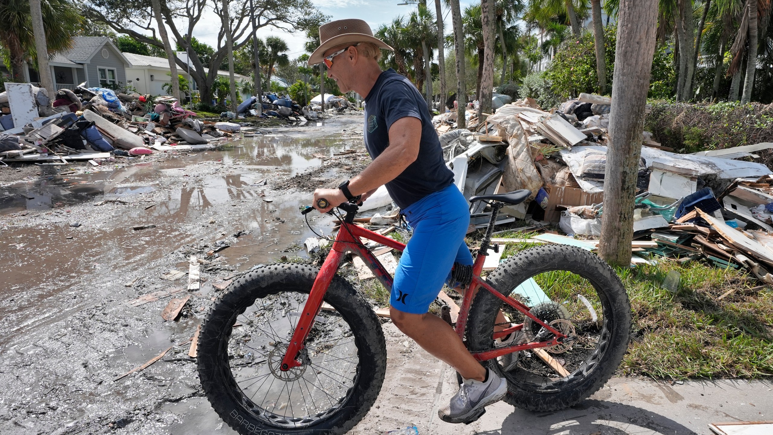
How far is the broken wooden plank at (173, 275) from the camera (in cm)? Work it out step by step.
Opposite edges: (160, 277), (186, 272)
Actual span ≈ 31.0 cm
Span in the image = √((186 − 160)² + (277 − 272)²) = 26 px
Focal length ≈ 450 px
Depth = focal length × actual span / span in the image = 450 × 31.0 / 26 = 536.5 cm
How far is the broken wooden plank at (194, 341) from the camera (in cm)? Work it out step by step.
Opposite edges: (198, 325), (193, 357)
Actual span ≈ 26.4 cm
Span in the image = √((198 − 193)² + (357 − 325)²) = 32 px
Depth = focal length × actual span / span in the image = 450 × 26.4 / 32 = 371.2 cm
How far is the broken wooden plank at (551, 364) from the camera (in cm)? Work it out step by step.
Opposite edges: (535, 348), (567, 375)
Actual span ≈ 29.5 cm
Span in the image = √((567 − 535)² + (375 − 348)²) = 42 px
Depth = focal length × actual span / span in the image = 450 × 29.5 / 42 = 316.1 cm
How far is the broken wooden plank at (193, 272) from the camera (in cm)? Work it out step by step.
Opposite edges: (193, 255), (193, 290)
Actual span ≈ 39.4 cm
Span in the image = 290 − 255 = 35 px
Depth = focal length × actual span / span in the image = 450 × 39.4 / 35 = 506.6 cm
